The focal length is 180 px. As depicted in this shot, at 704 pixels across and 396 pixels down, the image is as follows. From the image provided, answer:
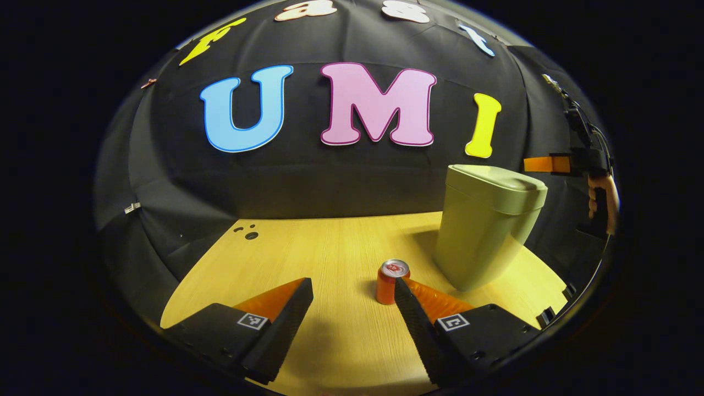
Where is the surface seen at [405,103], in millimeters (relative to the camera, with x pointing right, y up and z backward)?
(160, 351, -442)

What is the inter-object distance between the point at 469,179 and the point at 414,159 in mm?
309

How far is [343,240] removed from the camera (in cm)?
56.8

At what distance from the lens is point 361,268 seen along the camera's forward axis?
1.446 ft

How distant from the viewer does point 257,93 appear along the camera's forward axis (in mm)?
377

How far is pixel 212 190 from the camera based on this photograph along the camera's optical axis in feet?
1.799

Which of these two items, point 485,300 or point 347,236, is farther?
point 347,236

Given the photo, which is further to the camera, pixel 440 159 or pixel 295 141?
pixel 440 159

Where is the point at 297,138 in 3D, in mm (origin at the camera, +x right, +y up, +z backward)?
(-170, 230, -487)

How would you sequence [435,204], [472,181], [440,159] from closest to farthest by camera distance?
[472,181], [440,159], [435,204]

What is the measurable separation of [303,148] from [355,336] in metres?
0.573

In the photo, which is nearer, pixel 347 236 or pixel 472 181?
pixel 472 181

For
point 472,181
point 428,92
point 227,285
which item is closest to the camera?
point 472,181

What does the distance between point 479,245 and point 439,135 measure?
428 mm

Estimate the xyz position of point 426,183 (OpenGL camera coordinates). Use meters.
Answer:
(0.273, 0.089, -0.611)

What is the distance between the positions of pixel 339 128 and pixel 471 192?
0.407 m

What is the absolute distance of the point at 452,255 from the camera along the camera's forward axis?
355mm

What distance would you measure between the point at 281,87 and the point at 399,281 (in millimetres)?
590

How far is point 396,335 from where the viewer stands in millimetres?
241

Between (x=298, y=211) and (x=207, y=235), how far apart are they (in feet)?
1.557

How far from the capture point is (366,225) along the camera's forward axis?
654mm

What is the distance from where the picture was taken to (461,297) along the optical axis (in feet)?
1.001

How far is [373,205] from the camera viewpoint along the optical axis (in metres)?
0.666
